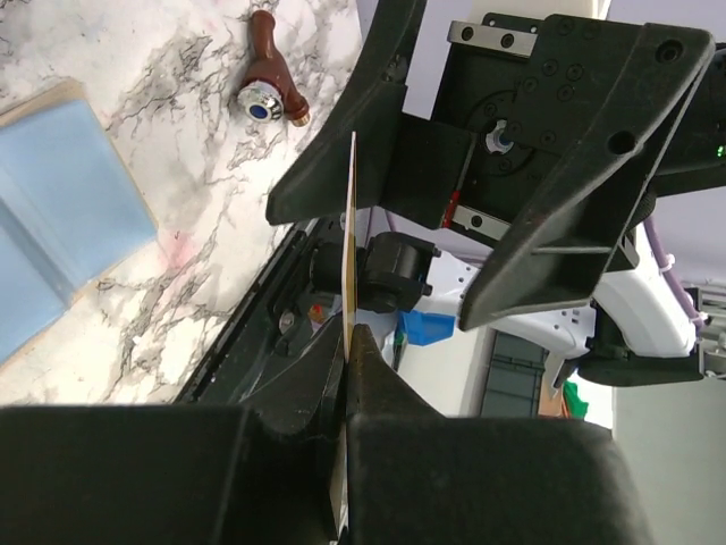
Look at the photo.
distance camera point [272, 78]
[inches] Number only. 14.6
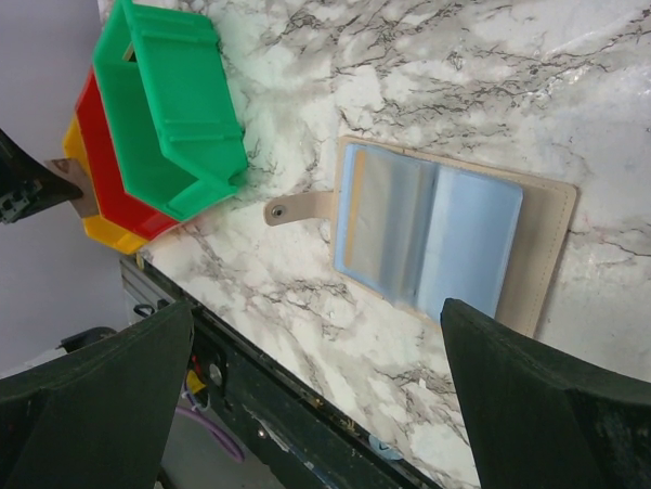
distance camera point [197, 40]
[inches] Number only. 15.0
